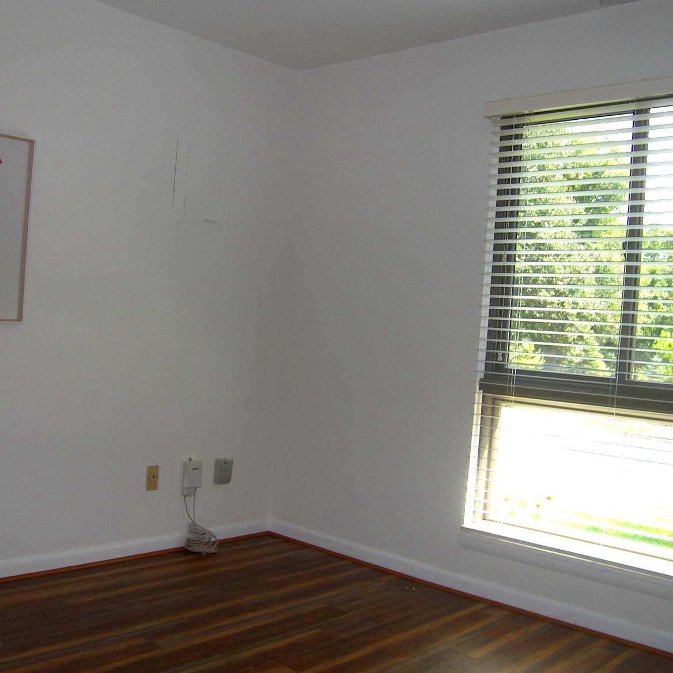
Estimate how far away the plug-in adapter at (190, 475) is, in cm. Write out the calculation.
Opposite edges: (191, 458), (189, 496)
True size ≈ 18.0 cm
Apparent size = √((191 - 189)² + (496 - 458)²) = 38 px
Focal length ≈ 850 px
Distance from the camera = focal length · true size / apparent size = 850 · 18.0 / 38 = 402.6 cm
